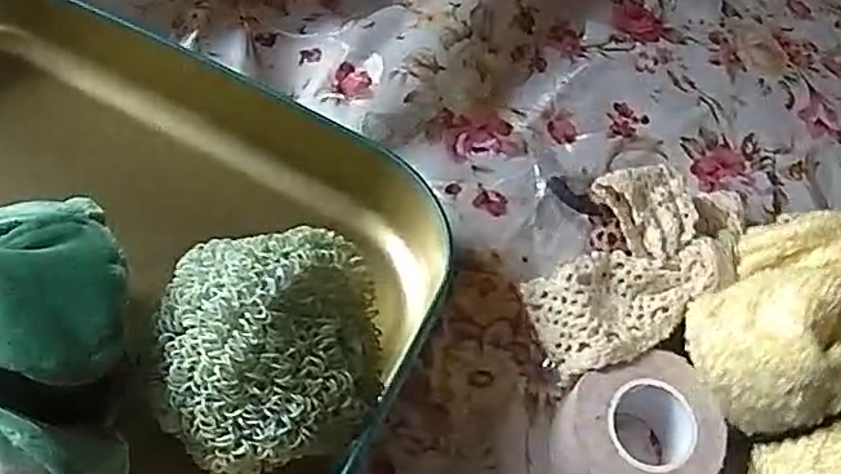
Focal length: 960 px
Q: A sideways reach starts at the tape roll and ends at the green scrubber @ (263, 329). Which image direction is that, left or right?
A: left
Q: Which side edge of the image is the green scrubber not nearer to than the tape roll, right or left?
A: right
